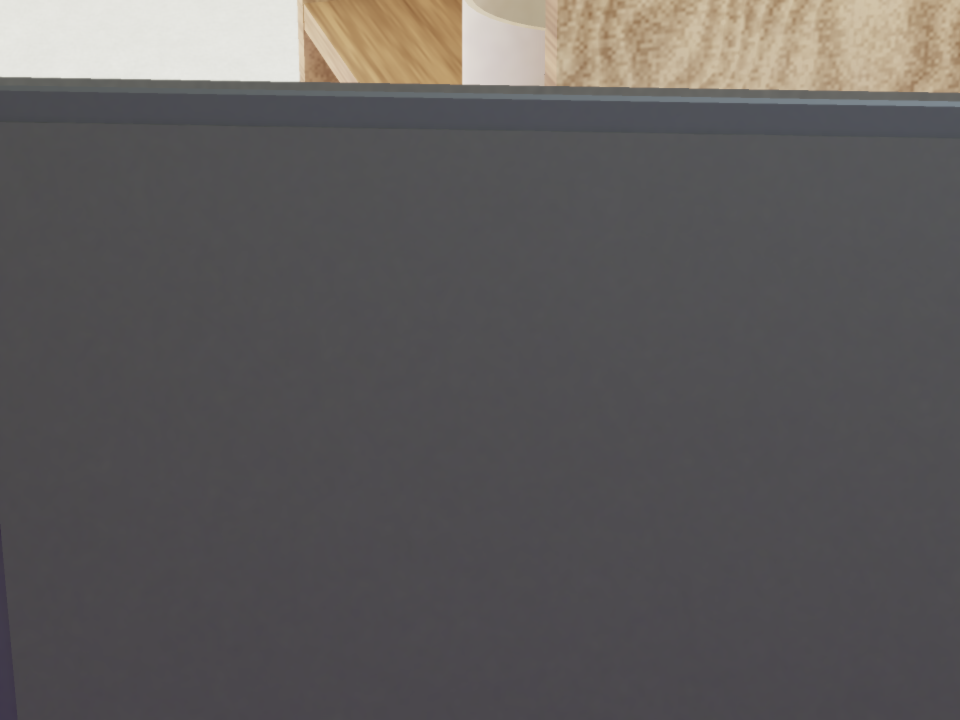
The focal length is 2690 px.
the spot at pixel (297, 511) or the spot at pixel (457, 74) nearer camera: the spot at pixel (297, 511)
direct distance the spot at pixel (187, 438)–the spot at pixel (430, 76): 49.7 centimetres
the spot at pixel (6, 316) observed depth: 67.9 centimetres
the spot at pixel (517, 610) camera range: 71.0 centimetres
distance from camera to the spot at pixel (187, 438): 69.2 centimetres
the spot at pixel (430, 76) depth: 116.5 centimetres
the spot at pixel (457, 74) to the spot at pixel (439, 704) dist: 49.3 centimetres
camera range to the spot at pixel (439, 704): 72.4 centimetres
